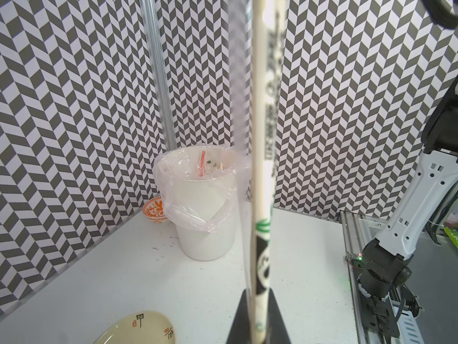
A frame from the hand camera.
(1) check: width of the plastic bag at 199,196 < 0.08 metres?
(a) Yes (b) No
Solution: (b)
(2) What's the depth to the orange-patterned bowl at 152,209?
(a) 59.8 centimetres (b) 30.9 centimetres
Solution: (a)
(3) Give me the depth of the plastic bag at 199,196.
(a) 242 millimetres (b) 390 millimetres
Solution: (b)
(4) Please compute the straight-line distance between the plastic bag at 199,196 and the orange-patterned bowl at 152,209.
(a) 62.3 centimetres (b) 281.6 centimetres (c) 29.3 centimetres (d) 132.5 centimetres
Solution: (c)
